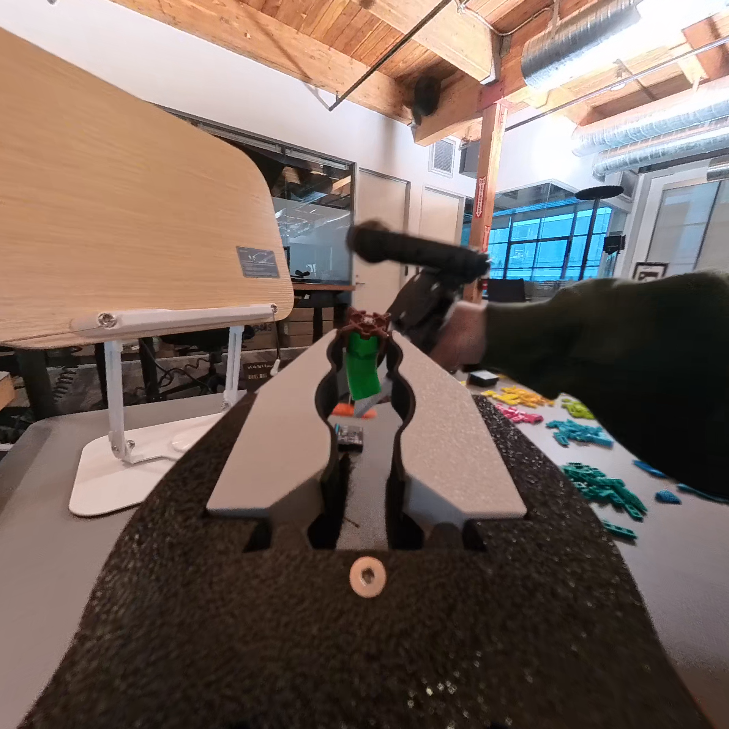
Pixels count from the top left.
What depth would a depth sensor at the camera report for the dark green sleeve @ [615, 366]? 252 millimeters
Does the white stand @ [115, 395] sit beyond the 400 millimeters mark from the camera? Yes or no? No
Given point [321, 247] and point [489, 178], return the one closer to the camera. Point [489, 178]
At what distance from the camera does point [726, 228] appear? 4640 millimeters
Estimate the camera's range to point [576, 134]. 4157 millimeters
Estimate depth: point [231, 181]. 398 millimeters
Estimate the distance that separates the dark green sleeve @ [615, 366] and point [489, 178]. 4161 millimeters
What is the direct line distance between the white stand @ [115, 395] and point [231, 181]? 294 millimeters
